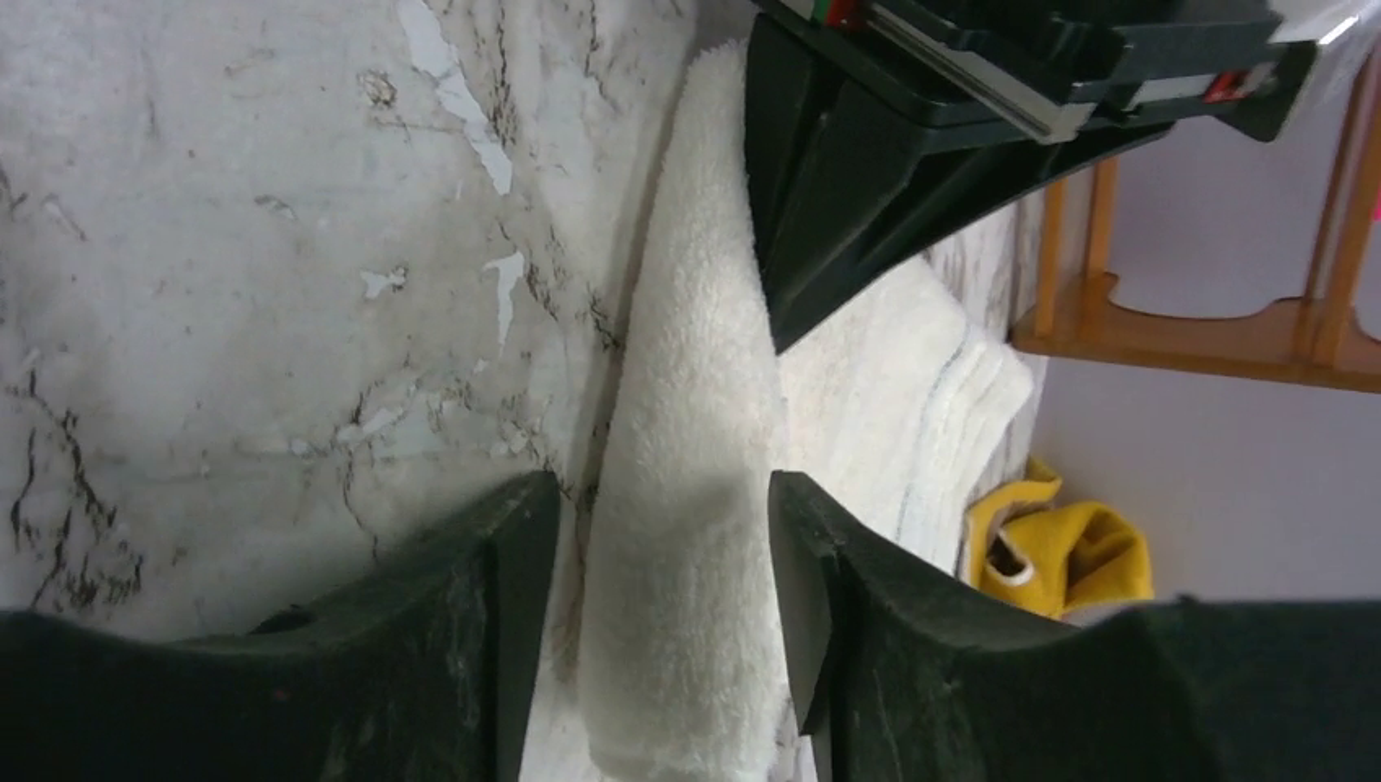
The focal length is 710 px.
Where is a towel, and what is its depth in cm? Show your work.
Location: (683, 658)
Endpoints: (614, 412), (784, 412)
Apparent span = 784 − 614 = 170 px
Physical span ≈ 4.0 cm
Depth = focal length × physical span / apparent span = 710 × 4.0 / 170 = 16.7 cm
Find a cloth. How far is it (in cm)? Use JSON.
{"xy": [1062, 557], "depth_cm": 50.6}
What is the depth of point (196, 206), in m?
0.095
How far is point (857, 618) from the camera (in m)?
0.073
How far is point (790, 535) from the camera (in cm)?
11.8
